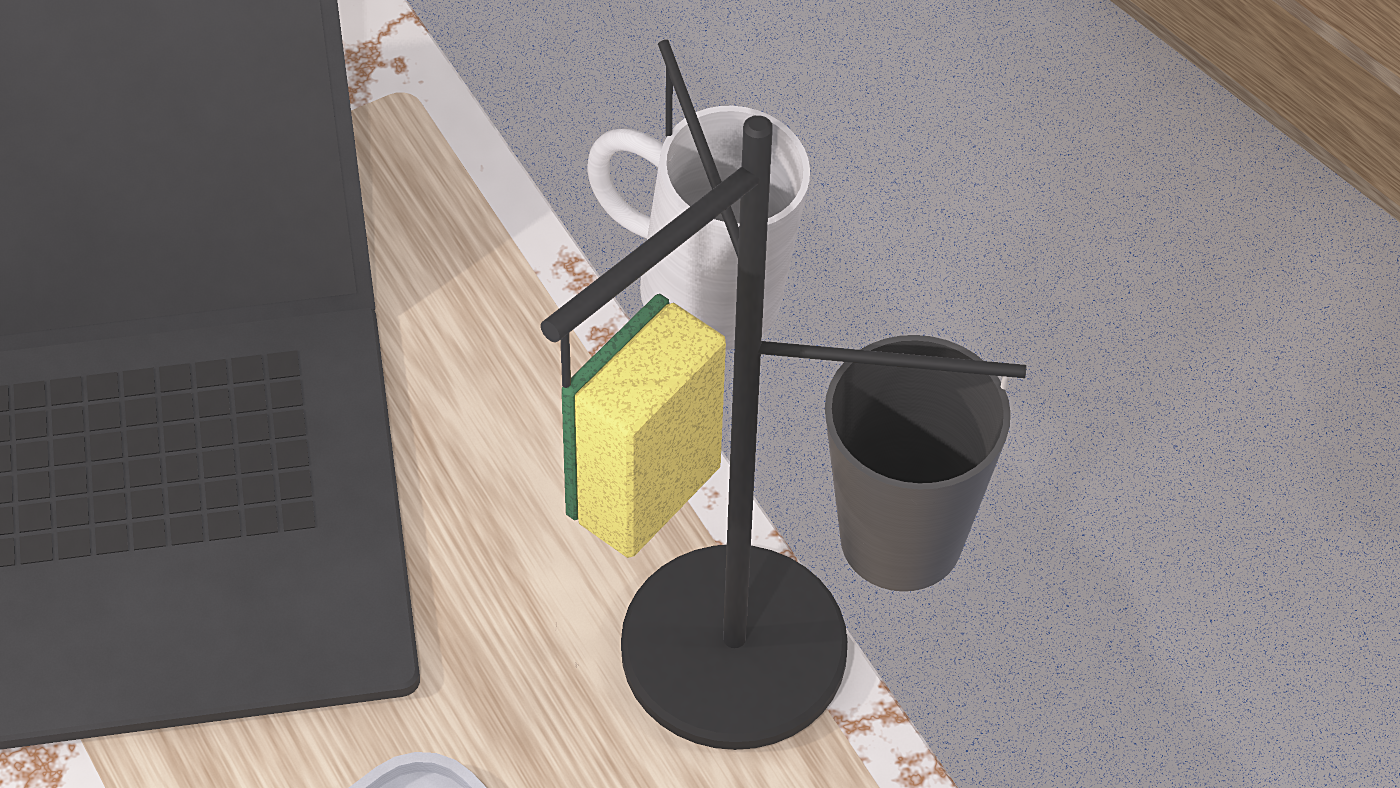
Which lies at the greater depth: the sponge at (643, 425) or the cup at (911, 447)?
cup
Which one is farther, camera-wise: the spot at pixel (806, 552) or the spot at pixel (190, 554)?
spot at pixel (806, 552)
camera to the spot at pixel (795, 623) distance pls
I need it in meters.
1.54
